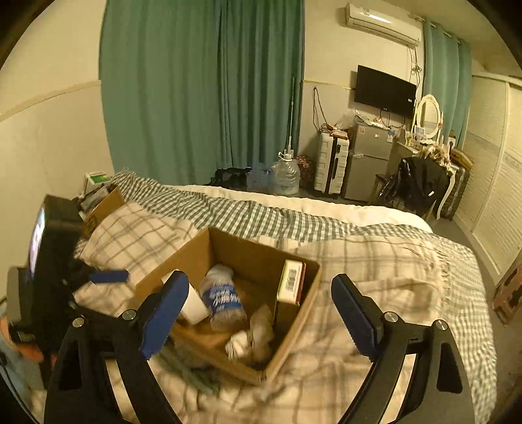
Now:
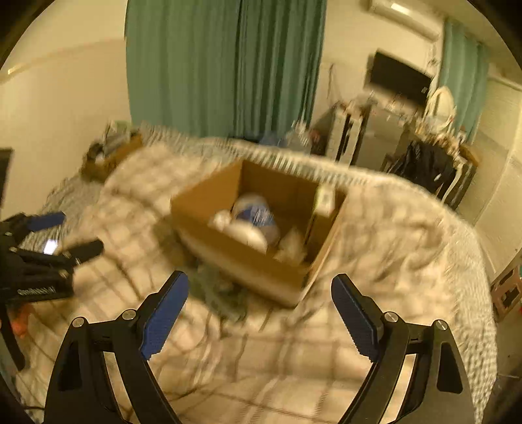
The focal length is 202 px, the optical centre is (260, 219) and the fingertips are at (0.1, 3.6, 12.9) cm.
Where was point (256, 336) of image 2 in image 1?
[226, 415]
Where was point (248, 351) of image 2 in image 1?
out of view
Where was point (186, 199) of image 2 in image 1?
[149, 285]
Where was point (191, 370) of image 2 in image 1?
out of view
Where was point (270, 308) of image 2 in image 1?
[241, 385]
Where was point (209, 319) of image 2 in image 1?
[186, 392]
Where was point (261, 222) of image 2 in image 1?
[224, 307]
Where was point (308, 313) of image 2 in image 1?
[279, 389]
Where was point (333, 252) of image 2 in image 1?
[310, 322]
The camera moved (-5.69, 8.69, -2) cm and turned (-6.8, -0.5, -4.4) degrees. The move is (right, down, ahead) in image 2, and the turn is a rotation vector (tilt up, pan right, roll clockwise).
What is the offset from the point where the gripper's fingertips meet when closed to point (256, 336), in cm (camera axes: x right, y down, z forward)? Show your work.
Same point in image 1: (226, 415)
Lens distortion: too large to triangulate
Depth by eye ≈ 22.4 cm
Right of the camera ≈ -0.5 cm
Down from the camera ≈ 14.9 cm
Offset = (right, down, depth) - fingertips = (-0.5, 14.9, 22.4) - (0.1, 3.6, 12.9) = (-0.6, 11.3, 9.5) cm
Between the fingers? no
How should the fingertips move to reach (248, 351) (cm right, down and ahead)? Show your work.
Same point in image 1: out of view, so can't triangulate
Depth by eye ≈ 20.4 cm
Right of the camera ≈ -1.5 cm
Down from the camera ≈ 16.0 cm
Offset = (right, down, depth) - fingertips = (-1.5, 16.0, 20.4) - (0.1, 3.6, 12.9) = (-1.6, 12.4, 7.5) cm
Between the fingers? no
